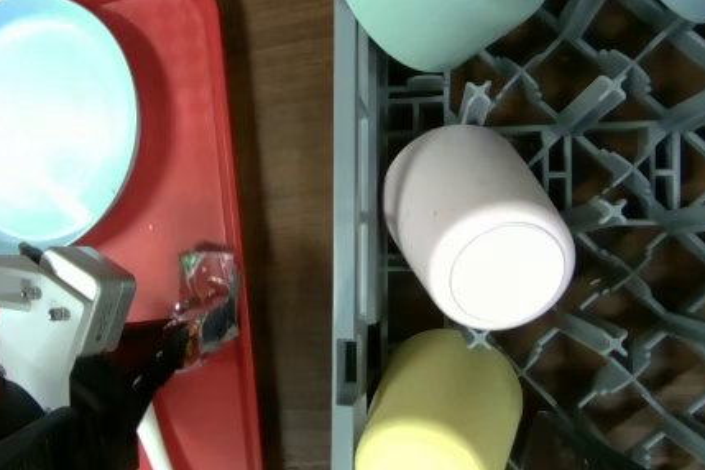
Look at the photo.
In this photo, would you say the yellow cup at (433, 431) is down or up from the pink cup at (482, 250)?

Down

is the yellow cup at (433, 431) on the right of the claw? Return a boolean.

True

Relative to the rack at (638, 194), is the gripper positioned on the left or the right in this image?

Left

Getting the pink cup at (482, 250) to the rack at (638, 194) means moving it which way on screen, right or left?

Right

